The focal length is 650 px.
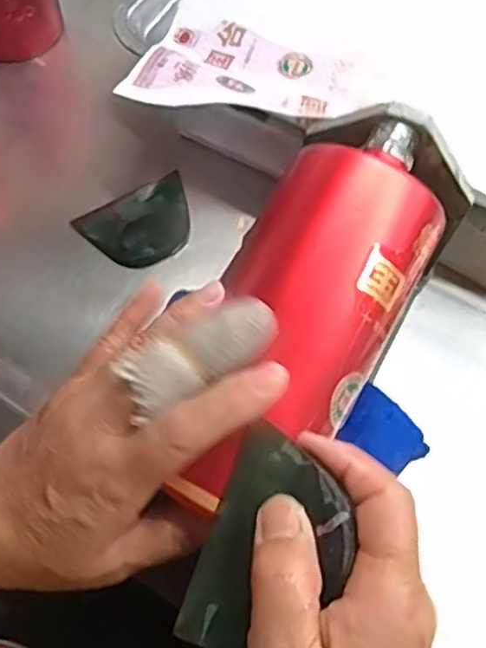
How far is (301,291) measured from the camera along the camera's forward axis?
30.3 cm

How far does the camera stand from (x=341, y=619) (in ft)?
0.74

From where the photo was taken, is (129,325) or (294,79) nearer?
(129,325)

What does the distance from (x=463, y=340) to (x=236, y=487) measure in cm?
23.0

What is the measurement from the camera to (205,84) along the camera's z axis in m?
0.40

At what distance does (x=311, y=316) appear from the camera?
0.30 metres

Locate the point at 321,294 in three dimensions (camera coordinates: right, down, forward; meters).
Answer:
(0.035, -0.015, 0.303)

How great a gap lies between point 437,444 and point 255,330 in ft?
0.69

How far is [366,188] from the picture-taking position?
1.022 ft

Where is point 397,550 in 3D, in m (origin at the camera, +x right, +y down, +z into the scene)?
(0.050, 0.075, 0.233)

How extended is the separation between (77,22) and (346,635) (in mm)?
517

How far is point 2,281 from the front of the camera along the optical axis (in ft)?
1.56

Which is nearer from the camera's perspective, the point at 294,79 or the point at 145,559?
the point at 145,559

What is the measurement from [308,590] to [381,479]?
0.151ft

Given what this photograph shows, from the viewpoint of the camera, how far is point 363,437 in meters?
0.34

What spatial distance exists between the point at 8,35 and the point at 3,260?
0.18 m

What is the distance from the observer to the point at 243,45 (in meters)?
0.46

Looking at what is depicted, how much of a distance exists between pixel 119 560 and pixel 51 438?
0.06 m

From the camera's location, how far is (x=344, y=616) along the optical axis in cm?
22.7

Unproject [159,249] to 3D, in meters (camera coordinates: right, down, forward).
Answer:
(-0.058, -0.051, 0.428)
